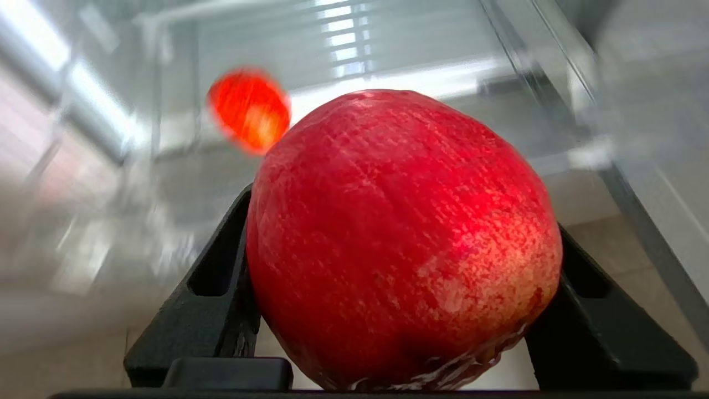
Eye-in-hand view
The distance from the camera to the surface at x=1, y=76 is 10.8 inches.
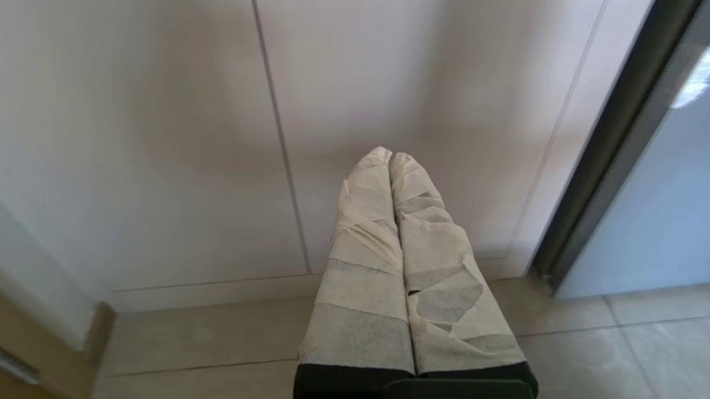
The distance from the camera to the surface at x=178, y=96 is 23.4 inches.
